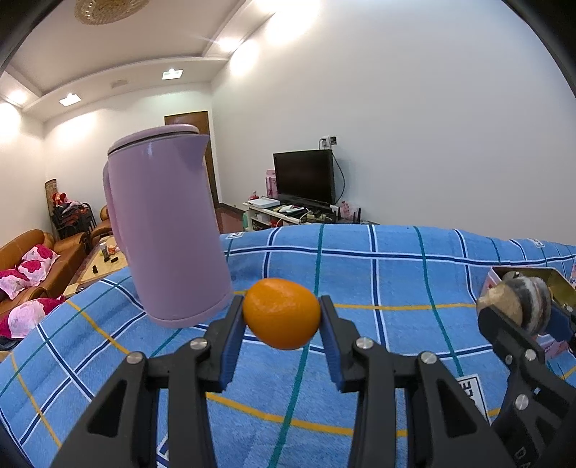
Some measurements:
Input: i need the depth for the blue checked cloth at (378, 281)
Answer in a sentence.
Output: That's 0.275 m.
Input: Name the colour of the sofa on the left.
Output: The sofa is brown.
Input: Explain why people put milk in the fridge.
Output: People keep milk in the fridge because the cold slows down the bacteria that make it go sour.
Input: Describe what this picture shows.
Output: A black gripper holds a round orange fruit above a table with a striped, checked cloth, with a tall lilac jug-like container nearby and a living room with a television and a brown sofa behind.
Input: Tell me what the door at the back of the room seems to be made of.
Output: The door seems to be made of wood.
